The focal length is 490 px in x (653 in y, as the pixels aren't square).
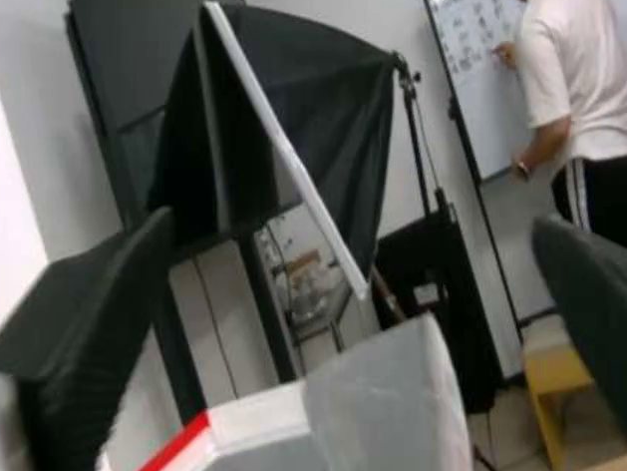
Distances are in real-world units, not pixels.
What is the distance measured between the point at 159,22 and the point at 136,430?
594 mm

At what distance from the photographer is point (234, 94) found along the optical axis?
3.904 ft

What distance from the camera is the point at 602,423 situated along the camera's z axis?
2.016 meters

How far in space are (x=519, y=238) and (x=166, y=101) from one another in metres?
2.101

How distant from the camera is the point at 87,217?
0.887 metres

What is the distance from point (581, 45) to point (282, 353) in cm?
124.1

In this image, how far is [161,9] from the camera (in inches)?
38.83

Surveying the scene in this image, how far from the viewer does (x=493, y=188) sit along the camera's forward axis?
2500mm

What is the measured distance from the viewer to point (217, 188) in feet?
3.309

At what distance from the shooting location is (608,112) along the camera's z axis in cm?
161.0

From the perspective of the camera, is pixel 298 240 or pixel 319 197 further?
pixel 298 240

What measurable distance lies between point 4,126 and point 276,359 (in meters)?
0.827

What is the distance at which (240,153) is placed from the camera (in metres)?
1.135

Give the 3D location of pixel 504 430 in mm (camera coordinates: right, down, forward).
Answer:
(912, 697, 2331)

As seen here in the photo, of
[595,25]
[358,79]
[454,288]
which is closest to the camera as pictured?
[358,79]

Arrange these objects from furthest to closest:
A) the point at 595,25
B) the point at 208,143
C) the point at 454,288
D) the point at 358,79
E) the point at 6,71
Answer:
the point at 454,288 > the point at 595,25 > the point at 358,79 > the point at 208,143 > the point at 6,71

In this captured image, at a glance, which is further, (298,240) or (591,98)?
(298,240)

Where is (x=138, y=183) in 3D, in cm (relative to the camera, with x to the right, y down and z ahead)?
(-29.9, -6.6, 81.9)

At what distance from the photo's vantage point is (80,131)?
927 millimetres

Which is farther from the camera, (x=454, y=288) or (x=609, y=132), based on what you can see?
(x=454, y=288)

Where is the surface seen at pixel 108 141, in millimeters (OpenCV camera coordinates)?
(-326, -112, 761)

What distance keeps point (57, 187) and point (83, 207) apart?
2.17 inches

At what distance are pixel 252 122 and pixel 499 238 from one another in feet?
5.692
